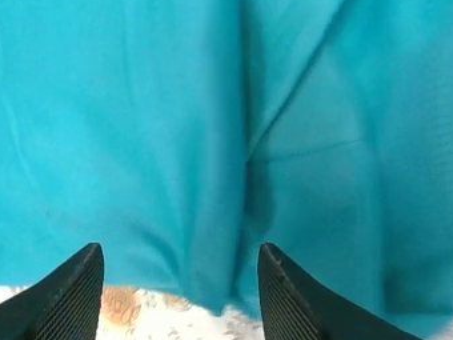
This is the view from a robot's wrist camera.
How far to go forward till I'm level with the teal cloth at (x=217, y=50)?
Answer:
82 mm
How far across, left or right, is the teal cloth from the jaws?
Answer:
13 mm to the right
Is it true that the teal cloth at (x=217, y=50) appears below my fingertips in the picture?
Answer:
no
